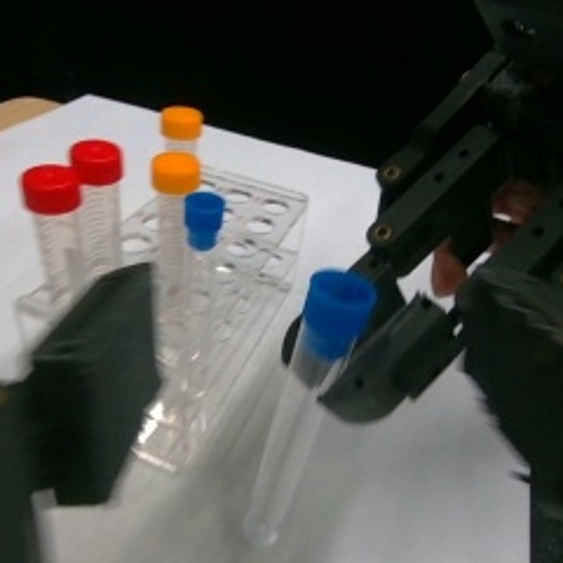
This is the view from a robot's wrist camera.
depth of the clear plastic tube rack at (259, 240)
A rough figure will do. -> About 11 inches.
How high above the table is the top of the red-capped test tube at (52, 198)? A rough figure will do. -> About 5 inches.
